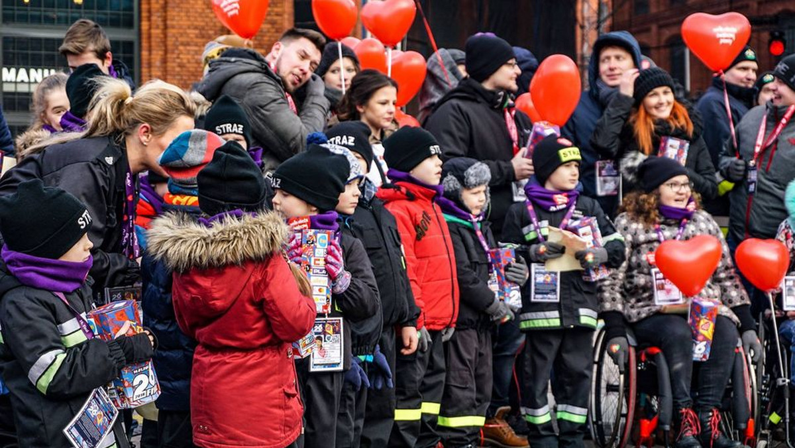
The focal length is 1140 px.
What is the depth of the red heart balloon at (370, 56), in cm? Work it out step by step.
Edges: (361, 40), (386, 74)
True size ≈ 34.5 cm
Apparent size = sqrt((386 - 361)^2 + (74 - 40)^2) = 42 px
Depth = focal length * true size / apparent size = 1140 * 34.5 / 42 = 936.4 cm
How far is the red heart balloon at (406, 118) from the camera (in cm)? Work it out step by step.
Edges: (395, 110), (420, 126)
True size ≈ 21.9 cm
Apparent size = sqrt((420 - 395)^2 + (126 - 110)^2) = 30 px
Depth = focal length * true size / apparent size = 1140 * 21.9 / 30 = 832.2 cm
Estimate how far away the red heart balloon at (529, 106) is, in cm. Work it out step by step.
Edges: (521, 94), (534, 122)
True size ≈ 25.3 cm
Apparent size = sqrt((534 - 521)^2 + (122 - 94)^2) = 31 px
Depth = focal length * true size / apparent size = 1140 * 25.3 / 31 = 930.4 cm
